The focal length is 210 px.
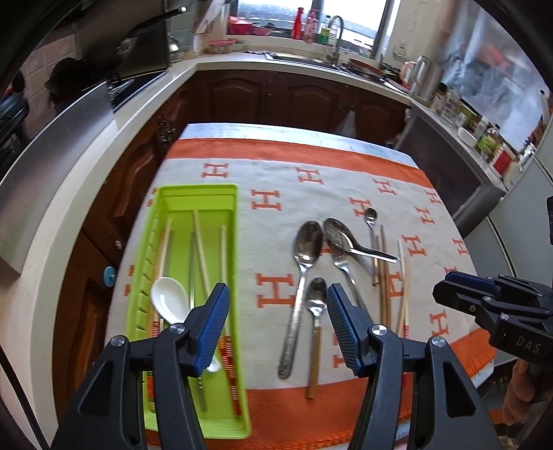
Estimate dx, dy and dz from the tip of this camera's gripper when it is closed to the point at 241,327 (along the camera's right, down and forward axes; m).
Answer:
(-0.039, 0.070, 0.092)

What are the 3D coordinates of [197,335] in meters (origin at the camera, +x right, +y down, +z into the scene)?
(-0.031, 0.040, 0.074)

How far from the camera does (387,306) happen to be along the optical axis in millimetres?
253

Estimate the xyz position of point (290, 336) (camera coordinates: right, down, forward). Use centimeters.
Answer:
(1.7, 11.6, 22.3)

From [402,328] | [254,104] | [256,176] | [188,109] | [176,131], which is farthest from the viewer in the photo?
[254,104]

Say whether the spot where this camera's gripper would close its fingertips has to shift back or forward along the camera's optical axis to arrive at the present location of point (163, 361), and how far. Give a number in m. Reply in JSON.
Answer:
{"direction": "back", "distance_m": 0.074}

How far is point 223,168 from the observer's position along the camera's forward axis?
36.9cm

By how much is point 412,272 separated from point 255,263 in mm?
253

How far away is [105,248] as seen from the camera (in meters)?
0.28

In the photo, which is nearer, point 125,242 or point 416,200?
point 125,242

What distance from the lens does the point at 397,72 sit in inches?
35.28

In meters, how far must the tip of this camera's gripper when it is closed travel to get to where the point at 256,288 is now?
0.13

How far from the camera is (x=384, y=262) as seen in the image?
295mm

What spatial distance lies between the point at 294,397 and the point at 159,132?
63.9 cm

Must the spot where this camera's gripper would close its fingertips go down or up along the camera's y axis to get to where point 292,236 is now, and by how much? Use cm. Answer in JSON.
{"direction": "up", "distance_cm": 3.3}

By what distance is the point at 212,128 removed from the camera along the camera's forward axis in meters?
0.46

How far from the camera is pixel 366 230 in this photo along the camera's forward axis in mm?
332

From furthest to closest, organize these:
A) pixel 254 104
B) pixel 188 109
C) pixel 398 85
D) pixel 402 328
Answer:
pixel 398 85 > pixel 254 104 > pixel 188 109 > pixel 402 328

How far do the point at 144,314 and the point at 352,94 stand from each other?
1.11 metres

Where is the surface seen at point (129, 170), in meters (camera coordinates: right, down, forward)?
(-0.308, -0.136, 0.357)

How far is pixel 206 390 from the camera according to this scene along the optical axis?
17.3 cm

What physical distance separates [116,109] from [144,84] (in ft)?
0.57

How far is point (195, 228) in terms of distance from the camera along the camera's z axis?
28.4cm

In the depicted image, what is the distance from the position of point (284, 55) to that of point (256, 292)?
53.91 inches

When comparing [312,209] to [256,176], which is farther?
[256,176]

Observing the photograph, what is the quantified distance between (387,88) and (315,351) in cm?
119.8
